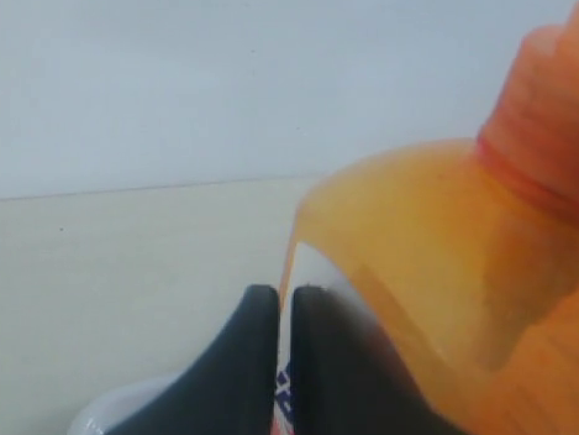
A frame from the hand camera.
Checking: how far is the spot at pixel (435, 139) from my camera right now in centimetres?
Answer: Roughly 54.9cm.
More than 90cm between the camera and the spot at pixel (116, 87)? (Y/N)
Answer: N.
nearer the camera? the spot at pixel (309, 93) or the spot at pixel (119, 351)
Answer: That's the spot at pixel (119, 351).
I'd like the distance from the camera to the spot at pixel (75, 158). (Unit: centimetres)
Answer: The spot at pixel (75, 158) sits about 41.4cm away.
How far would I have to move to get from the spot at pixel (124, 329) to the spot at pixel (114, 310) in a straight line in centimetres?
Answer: approx 1.6cm
